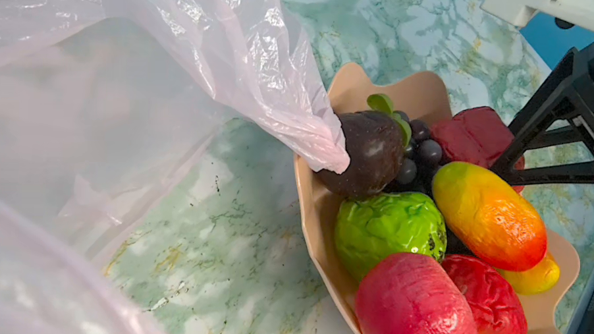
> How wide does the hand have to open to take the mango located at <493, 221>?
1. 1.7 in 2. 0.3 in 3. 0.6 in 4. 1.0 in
1
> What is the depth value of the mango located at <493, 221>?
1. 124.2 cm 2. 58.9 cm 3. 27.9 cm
3
